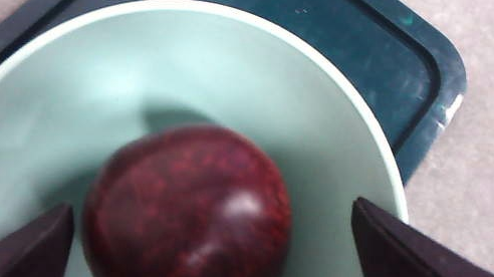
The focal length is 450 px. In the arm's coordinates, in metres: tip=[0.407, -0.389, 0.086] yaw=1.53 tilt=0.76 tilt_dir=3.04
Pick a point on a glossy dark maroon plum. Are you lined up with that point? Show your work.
Glossy dark maroon plum: at (187, 242)
Where the gripper would land if it went straight down: (218, 213)
Offset right in the image: about -0.009 m
Offset up in the image: about -0.009 m
Image right, in the arm's axes = (cos(yaw), sin(yaw)) = (cos(1.53), sin(1.53)) = (0.041, 0.999)
Image up, in the arm's axes = (-sin(yaw), cos(yaw)) = (-0.999, 0.041)
Move = offset right * image right + offset up * image up = -0.009 * (0.041, 0.999) + (-0.009) * (-0.999, 0.041) = (0.009, -0.009) m
Target = tip + move = (0.407, -0.389) + (0.009, -0.009) = (0.416, -0.398) m
Length of the move = sqrt(0.009^2 + (-0.009)^2) = 0.013 m
Lined up (within 0.02 m)? 0.013 < 0.02, so yes
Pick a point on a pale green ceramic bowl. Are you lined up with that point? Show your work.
Pale green ceramic bowl: at (7, 122)
Where the gripper would land if it went straight down: (218, 213)
Offset right in the image: about -0.058 m
Offset up in the image: about 0.024 m
Image right, in the arm's axes = (cos(yaw), sin(yaw)) = (cos(1.53), sin(1.53)) = (0.041, 0.999)
Image up, in the arm's axes = (-sin(yaw), cos(yaw)) = (-0.999, 0.041)
Move = offset right * image right + offset up * image up = -0.058 * (0.041, 0.999) + 0.024 * (-0.999, 0.041) = (-0.026, -0.057) m
Target = tip + move = (0.407, -0.389) + (-0.026, -0.057) = (0.381, -0.446) m
Length of the move = sqrt((-0.026)^2 + (-0.057)^2) = 0.063 m
Lined up (within 0.02 m)? 0.063 >= 0.02, so no
